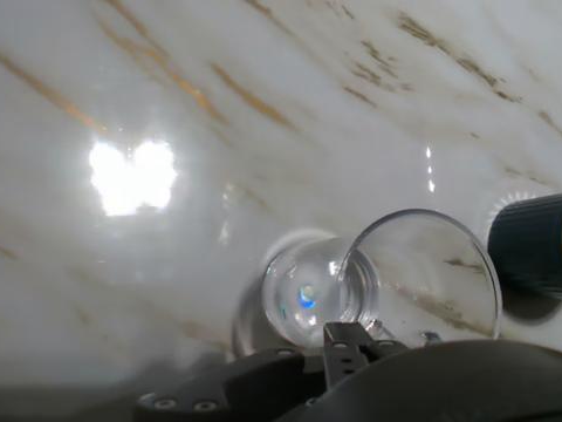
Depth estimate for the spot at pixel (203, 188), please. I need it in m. 0.352 meters.
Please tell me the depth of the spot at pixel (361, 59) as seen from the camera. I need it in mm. 407 millimeters.
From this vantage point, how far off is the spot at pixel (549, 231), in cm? 37.7 centimeters.
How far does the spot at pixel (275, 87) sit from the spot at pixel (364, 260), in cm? 13.9 centimeters.
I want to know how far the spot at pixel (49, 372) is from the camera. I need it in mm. 307 millimeters.
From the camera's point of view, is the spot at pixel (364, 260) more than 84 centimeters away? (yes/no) No.
